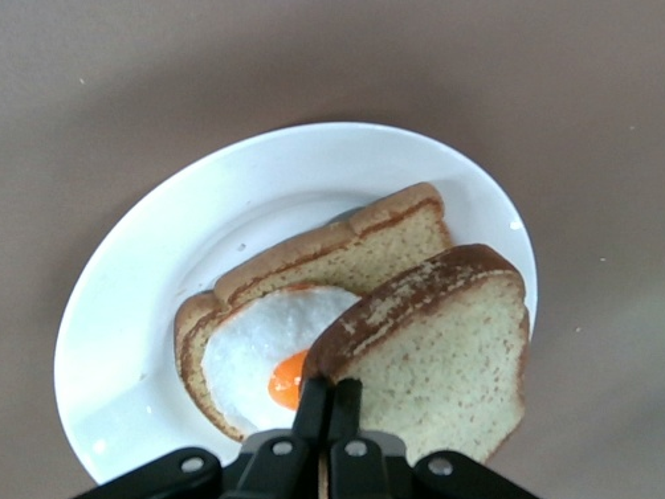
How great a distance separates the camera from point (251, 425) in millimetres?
239

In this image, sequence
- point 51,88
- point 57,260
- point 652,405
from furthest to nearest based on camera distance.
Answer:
point 652,405 > point 57,260 > point 51,88

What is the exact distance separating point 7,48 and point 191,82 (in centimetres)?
6.5

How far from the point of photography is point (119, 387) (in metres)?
0.23

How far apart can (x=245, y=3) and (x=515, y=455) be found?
13.56 inches

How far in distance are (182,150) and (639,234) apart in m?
0.28

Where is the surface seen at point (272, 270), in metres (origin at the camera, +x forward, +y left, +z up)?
(0.224, 0.026, -0.009)

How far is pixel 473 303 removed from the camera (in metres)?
0.17

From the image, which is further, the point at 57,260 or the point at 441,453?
the point at 57,260

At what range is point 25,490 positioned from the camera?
0.887 ft

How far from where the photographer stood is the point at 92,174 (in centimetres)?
21.9

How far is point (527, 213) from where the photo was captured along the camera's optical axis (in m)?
0.29

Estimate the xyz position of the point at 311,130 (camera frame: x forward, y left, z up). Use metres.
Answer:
(0.200, 0.008, 0.047)

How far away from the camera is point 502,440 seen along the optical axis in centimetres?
21.0

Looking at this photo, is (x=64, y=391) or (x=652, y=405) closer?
(x=64, y=391)

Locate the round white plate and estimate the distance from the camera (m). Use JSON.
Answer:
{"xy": [141, 289], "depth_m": 0.216}

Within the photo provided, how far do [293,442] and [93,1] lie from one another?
6.92 inches

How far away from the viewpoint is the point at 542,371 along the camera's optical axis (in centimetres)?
34.2
